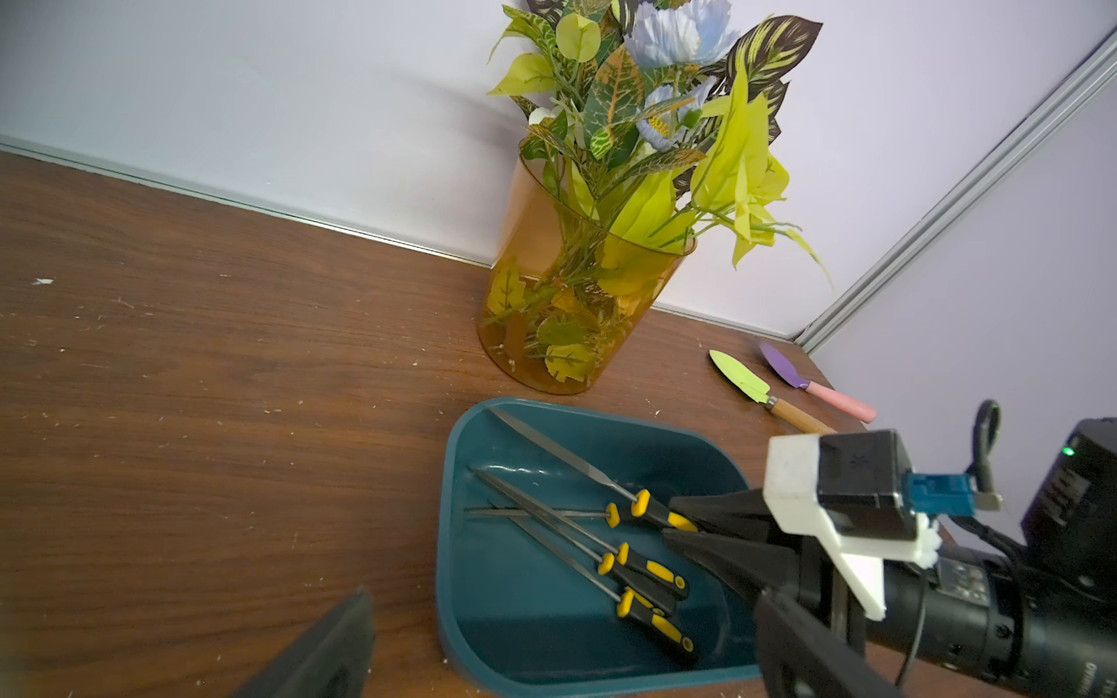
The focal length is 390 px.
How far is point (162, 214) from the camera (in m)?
0.345
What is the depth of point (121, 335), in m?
0.266
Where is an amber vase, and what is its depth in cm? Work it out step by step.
Location: (576, 284)
Edge pixels: (515, 379), (597, 221)
Span in the image = √((597 − 515)² + (379 − 221)²) = 178 px
Real span ≈ 16.3 cm
Distance = focal length × real span ÷ span in the image = 390 × 16.3 ÷ 178 = 35.7 cm
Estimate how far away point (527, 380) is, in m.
0.388
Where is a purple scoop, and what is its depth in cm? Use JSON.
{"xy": [777, 359], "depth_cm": 64.6}
